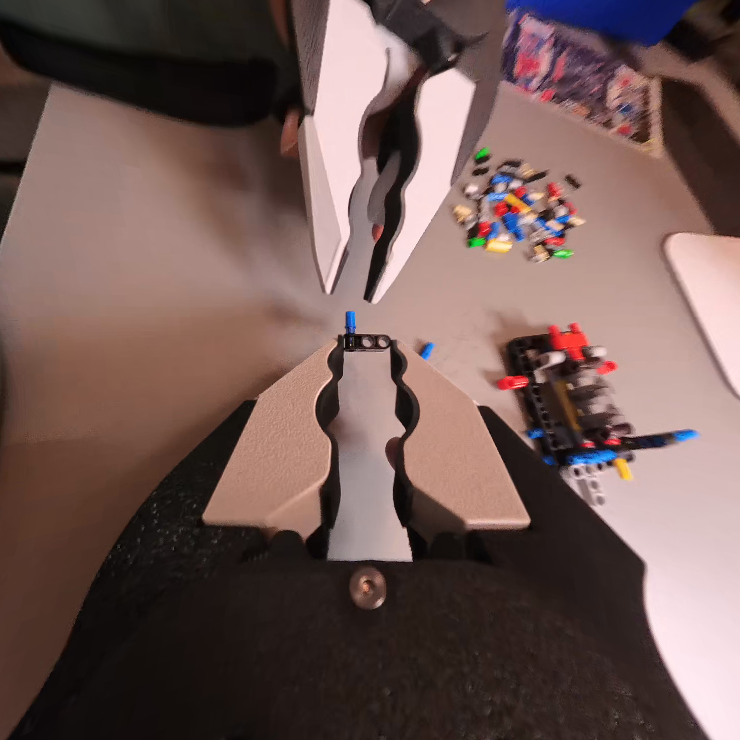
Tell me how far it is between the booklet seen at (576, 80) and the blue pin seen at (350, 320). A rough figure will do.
~442 mm
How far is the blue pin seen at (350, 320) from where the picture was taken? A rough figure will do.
~153 mm
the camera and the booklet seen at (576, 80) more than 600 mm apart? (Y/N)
N
